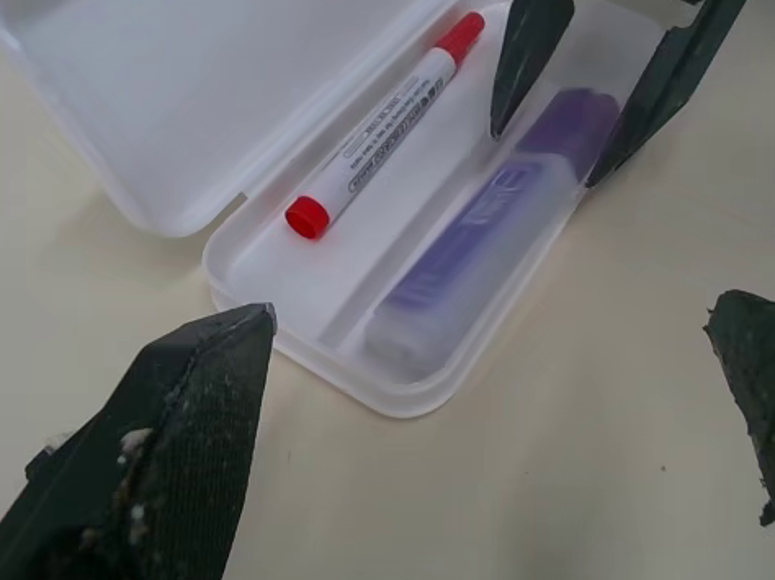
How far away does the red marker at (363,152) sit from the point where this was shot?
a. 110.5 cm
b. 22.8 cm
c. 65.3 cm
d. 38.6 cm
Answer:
b
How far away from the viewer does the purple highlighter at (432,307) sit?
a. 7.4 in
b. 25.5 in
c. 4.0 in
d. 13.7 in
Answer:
a
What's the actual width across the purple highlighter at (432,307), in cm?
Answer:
2.4 cm.
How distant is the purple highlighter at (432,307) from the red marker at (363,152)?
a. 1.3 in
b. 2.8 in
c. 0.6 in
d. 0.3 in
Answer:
b
